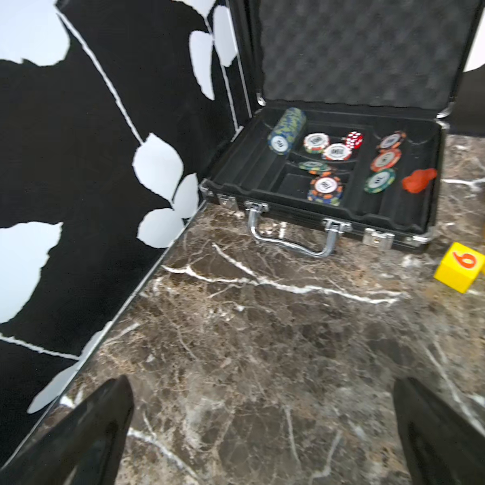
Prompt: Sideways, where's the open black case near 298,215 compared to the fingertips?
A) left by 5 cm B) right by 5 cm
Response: B) right by 5 cm

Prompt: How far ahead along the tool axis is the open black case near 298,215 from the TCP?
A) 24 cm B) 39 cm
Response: A) 24 cm

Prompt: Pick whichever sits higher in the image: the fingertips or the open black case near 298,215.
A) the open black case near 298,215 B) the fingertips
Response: A) the open black case near 298,215

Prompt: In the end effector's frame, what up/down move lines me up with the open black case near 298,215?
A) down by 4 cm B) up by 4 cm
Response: A) down by 4 cm

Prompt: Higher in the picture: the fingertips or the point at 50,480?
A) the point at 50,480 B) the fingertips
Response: B) the fingertips

